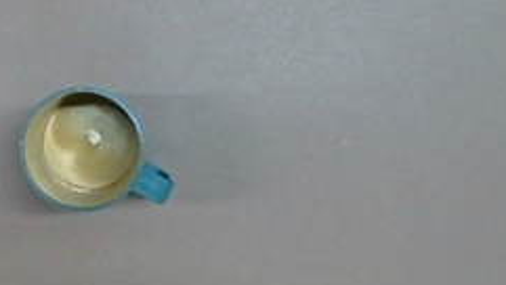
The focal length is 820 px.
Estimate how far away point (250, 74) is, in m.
0.625
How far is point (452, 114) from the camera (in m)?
0.622
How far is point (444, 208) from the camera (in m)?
0.628
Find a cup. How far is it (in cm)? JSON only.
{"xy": [82, 145], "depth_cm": 61.5}
